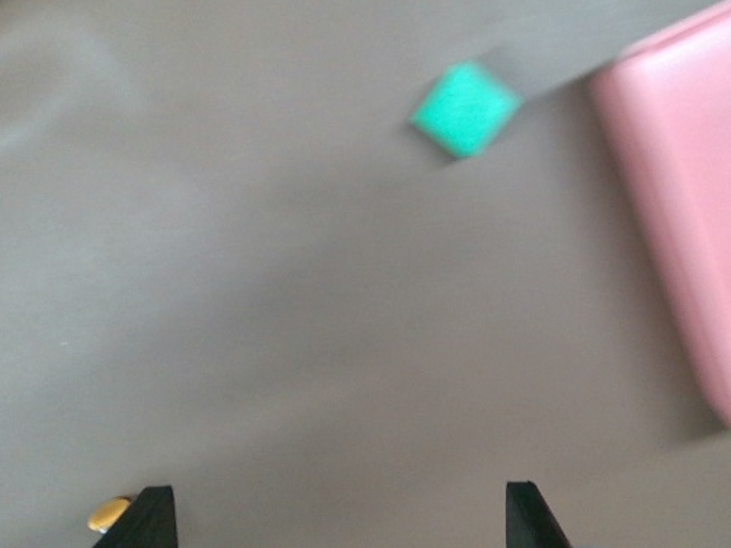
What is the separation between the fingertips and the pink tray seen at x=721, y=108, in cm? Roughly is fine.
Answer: 41 cm.
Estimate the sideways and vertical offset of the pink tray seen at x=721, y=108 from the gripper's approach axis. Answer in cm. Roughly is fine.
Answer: 27 cm to the right, 16 cm up.
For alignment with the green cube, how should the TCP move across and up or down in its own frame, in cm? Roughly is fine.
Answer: 8 cm to the right, 16 cm up.
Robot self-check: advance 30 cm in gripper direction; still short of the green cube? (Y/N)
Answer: N.
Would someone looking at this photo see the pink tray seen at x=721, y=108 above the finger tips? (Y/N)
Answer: Y.
